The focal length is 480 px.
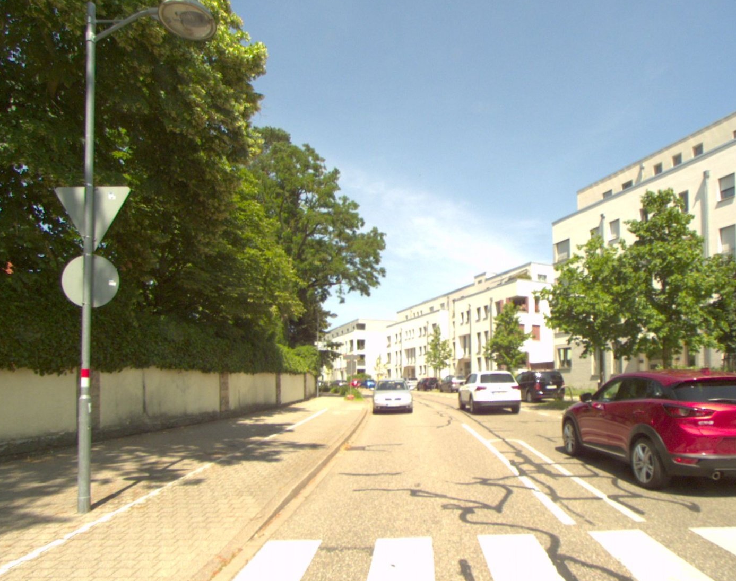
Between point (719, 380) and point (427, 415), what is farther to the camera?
point (719, 380)

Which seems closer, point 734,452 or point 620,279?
point 734,452

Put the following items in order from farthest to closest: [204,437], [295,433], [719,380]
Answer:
[719,380], [295,433], [204,437]

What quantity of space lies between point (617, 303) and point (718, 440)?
11.6 metres

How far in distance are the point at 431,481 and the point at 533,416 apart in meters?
10.7

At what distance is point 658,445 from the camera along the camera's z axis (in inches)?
204

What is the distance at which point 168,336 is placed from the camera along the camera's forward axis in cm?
1252

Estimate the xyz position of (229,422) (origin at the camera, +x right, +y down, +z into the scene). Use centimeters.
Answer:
(-438, 428, 1553)

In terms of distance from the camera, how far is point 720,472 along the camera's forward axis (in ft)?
14.0

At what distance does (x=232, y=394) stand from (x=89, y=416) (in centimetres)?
646

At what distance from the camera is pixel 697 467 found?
449 cm

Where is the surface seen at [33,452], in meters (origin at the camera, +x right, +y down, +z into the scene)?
(-5.74, 2.86, 8.61)

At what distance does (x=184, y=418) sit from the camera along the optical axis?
1320 cm

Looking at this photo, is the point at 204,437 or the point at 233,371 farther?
the point at 233,371

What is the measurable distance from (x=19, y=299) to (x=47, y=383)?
166cm

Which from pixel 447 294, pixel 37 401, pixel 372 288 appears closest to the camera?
pixel 37 401

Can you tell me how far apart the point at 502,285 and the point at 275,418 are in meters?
39.1

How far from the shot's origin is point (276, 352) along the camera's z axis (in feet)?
66.8

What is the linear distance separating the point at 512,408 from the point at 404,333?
62.2 meters

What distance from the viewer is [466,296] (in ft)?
191

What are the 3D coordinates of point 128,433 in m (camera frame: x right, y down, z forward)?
(-5.26, 3.23, 10.91)

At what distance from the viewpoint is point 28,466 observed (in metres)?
8.45

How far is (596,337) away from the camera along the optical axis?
17451mm
